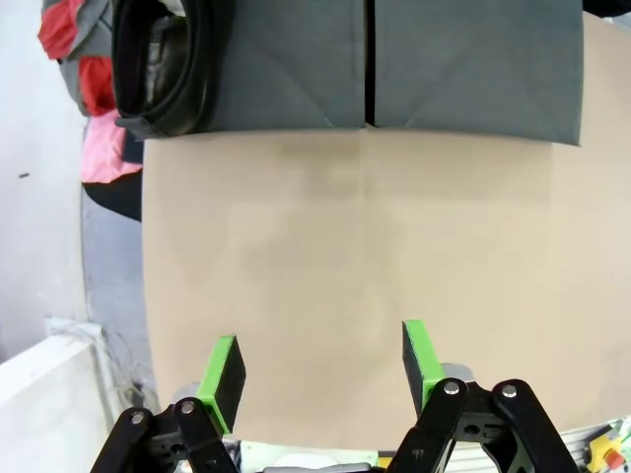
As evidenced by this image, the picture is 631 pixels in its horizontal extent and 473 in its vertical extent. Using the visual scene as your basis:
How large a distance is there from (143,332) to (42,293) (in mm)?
633

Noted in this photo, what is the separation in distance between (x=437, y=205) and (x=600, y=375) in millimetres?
371

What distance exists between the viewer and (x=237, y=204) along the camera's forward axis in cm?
37.4

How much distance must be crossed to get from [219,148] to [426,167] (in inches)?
8.68

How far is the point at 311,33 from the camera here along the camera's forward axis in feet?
0.882

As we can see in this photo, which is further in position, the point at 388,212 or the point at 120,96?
the point at 388,212

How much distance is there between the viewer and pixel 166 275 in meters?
0.390

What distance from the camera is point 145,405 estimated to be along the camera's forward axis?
1.436m

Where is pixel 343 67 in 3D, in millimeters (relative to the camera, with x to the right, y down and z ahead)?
(22, -148, 278)

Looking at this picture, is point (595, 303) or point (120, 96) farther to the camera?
point (595, 303)

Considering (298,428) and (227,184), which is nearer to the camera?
(227,184)

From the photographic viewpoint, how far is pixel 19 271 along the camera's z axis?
1387 mm

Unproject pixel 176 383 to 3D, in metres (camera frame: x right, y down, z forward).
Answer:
(-0.181, 0.182, 0.410)

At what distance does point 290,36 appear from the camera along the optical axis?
271mm

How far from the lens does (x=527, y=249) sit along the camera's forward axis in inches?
14.22

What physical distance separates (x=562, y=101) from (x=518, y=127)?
61 millimetres

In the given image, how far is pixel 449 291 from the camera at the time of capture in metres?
0.374
